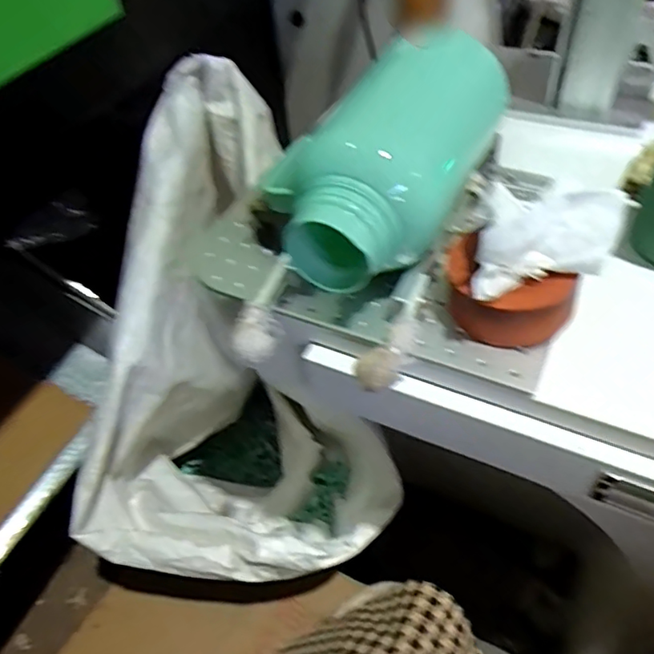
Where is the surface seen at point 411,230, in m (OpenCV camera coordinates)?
(0.066, -0.076, 0.442)

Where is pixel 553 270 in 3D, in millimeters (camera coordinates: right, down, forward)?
(166, -41, 412)

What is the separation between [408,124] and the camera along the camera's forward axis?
460 millimetres

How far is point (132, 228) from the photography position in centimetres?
77.6

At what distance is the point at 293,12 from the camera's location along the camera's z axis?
1.233 m

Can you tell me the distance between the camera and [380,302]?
49.4 centimetres

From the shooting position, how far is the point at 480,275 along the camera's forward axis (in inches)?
15.99

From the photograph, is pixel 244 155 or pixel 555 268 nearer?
pixel 555 268

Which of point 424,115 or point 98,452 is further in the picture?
point 98,452

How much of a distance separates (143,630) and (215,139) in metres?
0.752

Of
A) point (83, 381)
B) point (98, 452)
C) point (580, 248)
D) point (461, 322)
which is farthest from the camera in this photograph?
point (83, 381)

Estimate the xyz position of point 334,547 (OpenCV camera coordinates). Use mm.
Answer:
(9, 272, 694)

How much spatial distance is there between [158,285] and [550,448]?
541 millimetres

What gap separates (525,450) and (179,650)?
25.59 inches

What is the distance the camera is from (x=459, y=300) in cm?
44.8

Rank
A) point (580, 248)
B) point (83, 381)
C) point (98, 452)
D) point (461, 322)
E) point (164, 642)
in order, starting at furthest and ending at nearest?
point (83, 381) → point (164, 642) → point (98, 452) → point (461, 322) → point (580, 248)

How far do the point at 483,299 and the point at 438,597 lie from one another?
0.218 metres

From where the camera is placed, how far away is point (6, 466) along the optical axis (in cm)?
86.9

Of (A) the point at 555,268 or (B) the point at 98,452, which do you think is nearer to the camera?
(A) the point at 555,268

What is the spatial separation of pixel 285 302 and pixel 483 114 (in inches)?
9.45

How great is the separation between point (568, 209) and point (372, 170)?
145 mm

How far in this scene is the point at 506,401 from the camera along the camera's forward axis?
43.2 cm

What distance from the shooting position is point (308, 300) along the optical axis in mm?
494
